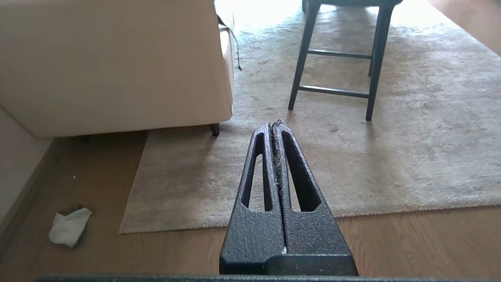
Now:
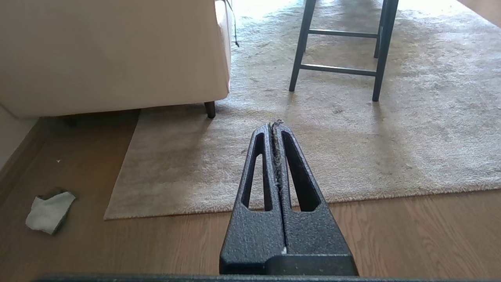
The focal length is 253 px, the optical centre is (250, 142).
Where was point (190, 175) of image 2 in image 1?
[197, 192]
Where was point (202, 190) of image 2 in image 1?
[209, 207]
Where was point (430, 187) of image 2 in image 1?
[415, 204]
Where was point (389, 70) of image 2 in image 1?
[382, 89]
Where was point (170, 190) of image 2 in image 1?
[179, 206]
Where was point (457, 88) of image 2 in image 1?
[445, 108]
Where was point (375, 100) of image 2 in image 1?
[368, 119]
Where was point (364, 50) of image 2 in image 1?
[359, 69]
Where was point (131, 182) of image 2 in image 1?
[143, 198]
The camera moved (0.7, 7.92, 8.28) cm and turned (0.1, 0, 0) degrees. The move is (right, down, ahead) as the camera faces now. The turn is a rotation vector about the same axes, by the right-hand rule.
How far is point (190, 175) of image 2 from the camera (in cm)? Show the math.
Match in image 1: (197, 192)
Lens distortion: small
With the camera's turn undone = (197, 192) rotated by (-0.1, 0, 0) degrees = (197, 192)
Disparity in y = 192 - 175 = 17 px
Pixels from centre = 192 - 142 = 50 px
Depth = (focal length * move down - pixels from centre * move ahead) / disparity = (253 * 7.92 - 50 * 8.28) / 17 = (2003.76 - 414) / 17 = 1589.76 / 17 = 93.5 cm
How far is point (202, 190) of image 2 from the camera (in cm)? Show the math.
Match in image 1: (209, 207)
Lens distortion: small
With the camera's turn undone = (209, 207) rotated by (-0.1, 0, 0) degrees = (209, 207)
Disparity in y = 207 - 190 = 17 px
Pixels from centre = 207 - 142 = 65 px
Depth = (focal length * move down - pixels from centre * move ahead) / disparity = (253 * 7.92 - 65 * 8.28) / 17 = (2003.76 - 538.2) / 17 = 1465.56 / 17 = 86.2 cm
